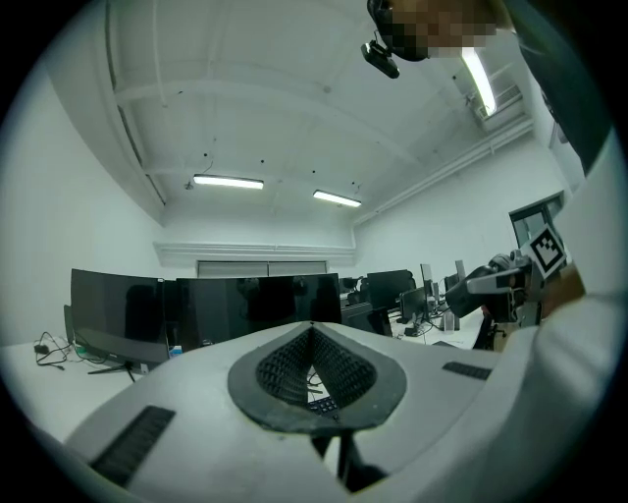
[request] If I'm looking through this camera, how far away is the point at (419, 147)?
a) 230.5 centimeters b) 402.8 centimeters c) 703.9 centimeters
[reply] a
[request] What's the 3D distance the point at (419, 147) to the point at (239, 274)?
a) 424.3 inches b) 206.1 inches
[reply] b
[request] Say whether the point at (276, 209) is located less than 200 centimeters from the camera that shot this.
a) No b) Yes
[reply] a
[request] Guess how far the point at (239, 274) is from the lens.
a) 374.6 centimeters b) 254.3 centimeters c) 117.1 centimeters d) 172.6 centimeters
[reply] a
